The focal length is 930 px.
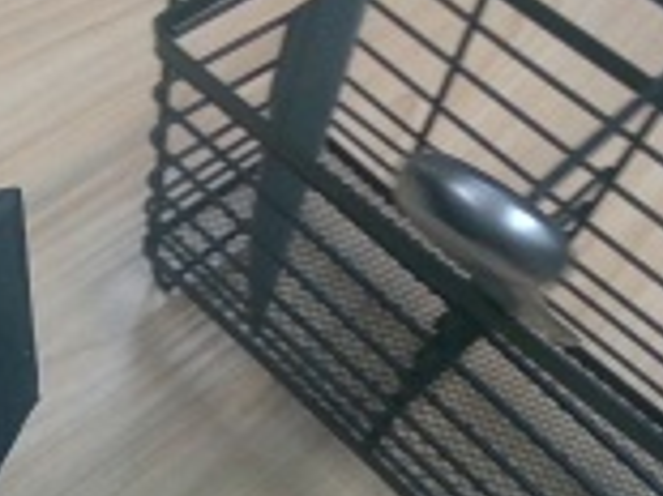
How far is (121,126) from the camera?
353mm

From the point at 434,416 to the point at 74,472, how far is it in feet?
0.377

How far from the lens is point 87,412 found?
28.6 centimetres

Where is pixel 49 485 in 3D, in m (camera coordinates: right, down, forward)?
(-0.082, 0.069, 0.271)

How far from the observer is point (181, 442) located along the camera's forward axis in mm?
286

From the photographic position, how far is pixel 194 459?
28.3cm

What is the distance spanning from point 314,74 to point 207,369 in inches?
4.14

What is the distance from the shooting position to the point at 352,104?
378mm

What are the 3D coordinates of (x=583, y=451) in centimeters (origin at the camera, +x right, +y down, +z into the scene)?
(8.2, 6.6, 30.9)

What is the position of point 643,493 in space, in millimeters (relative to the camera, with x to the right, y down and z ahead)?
(100, 78, 302)

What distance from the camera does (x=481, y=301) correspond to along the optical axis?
0.188 m

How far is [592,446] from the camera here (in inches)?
12.21

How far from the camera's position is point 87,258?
0.317 metres

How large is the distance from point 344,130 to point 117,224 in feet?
0.309

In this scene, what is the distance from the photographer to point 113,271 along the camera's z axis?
1.036 ft

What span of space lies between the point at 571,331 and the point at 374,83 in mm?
131
